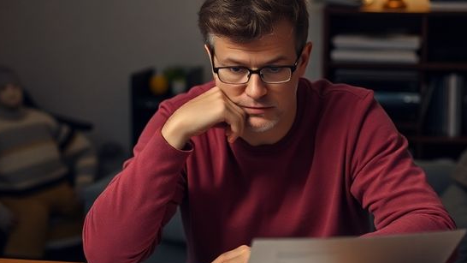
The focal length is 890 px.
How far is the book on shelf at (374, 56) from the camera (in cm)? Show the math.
Opposite edges: (330, 56), (419, 57)
Actual size ≈ 37.0 cm
Size in pixels = √((419 - 330)² + (57 - 56)²) = 89 px
Depth = focal length · actual size / size in pixels = 890 · 37.0 / 89 = 370.0 cm
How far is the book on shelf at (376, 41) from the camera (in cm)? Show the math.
Opposite edges: (332, 40), (421, 42)
Actual size ≈ 37.1 cm
Size in pixels = √((421 - 332)² + (42 - 40)²) = 89 px
Depth = focal length · actual size / size in pixels = 890 · 37.1 / 89 = 371.0 cm
